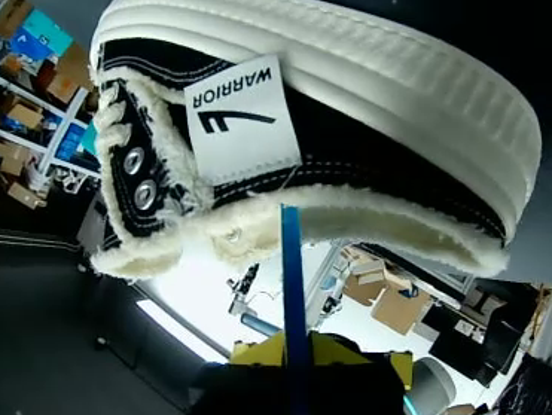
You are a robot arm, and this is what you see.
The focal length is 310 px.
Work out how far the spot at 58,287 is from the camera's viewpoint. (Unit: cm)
322.6

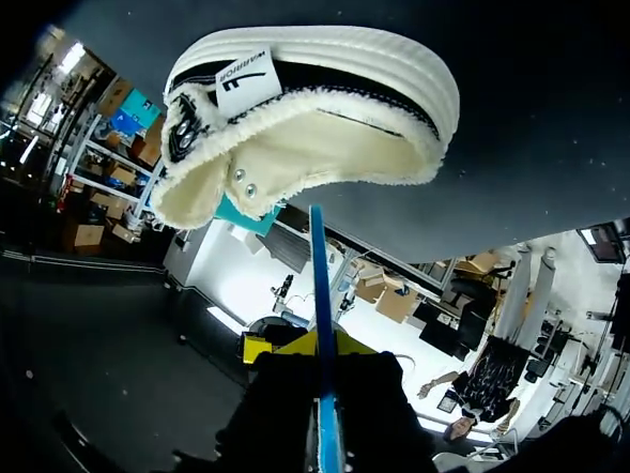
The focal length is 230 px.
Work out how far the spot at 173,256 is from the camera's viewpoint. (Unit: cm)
363.8

